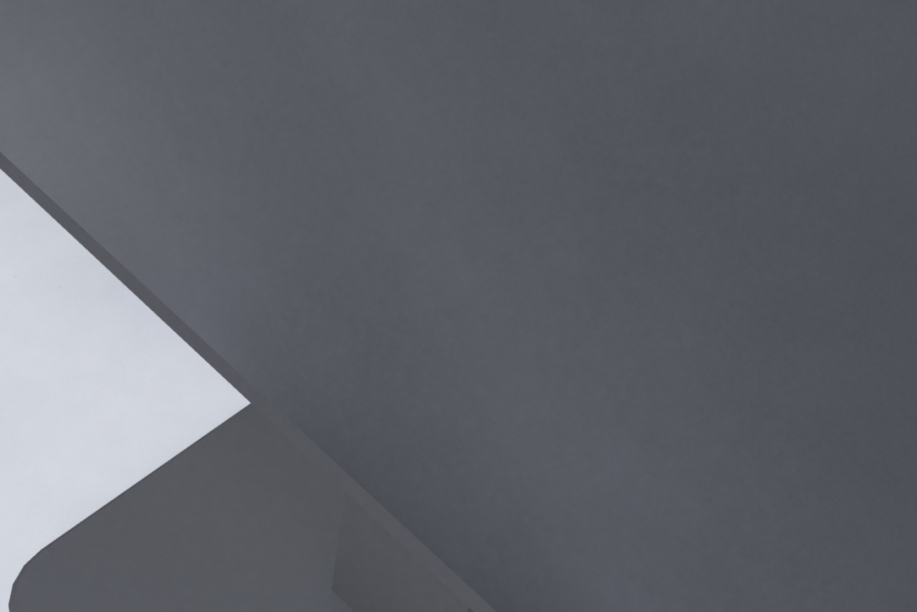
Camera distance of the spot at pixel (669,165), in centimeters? The spot at pixel (669,165) sits about 22.4 cm away.
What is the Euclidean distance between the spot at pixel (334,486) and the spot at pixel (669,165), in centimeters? 29.5 cm or so.
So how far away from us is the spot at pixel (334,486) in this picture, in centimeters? About 49.1 cm.
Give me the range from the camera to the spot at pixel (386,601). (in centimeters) Somewhere near 43.4 cm.
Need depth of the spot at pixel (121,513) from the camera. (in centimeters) The camera is 47.1 cm from the spot at pixel (121,513).
